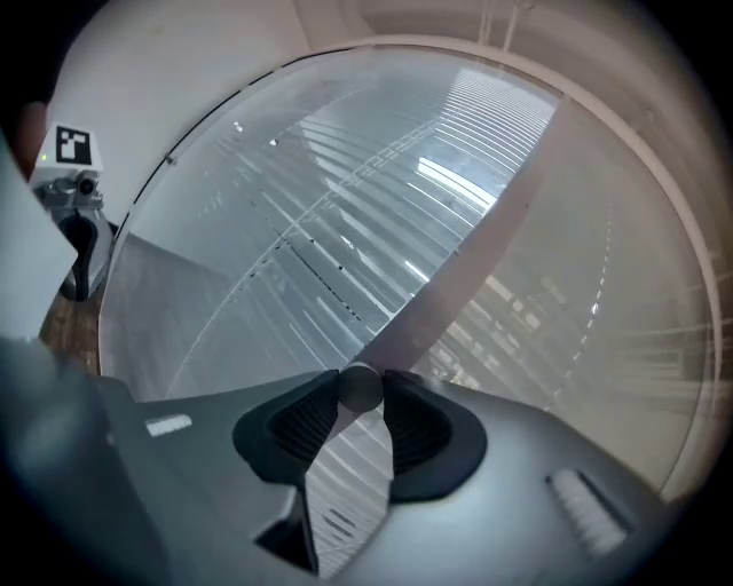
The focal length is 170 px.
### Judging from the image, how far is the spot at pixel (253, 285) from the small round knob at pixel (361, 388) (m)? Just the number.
0.153

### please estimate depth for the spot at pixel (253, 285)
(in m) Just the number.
0.172

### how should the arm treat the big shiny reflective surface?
Move slowly and keep hard parts from scraping it, so it doesn't get scratched.

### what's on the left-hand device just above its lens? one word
Marker

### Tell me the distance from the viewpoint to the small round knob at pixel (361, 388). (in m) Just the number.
0.102

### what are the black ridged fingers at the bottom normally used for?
They close around objects to grip and hold them.

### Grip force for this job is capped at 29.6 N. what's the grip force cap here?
The grip force is capped at 29.6 N.

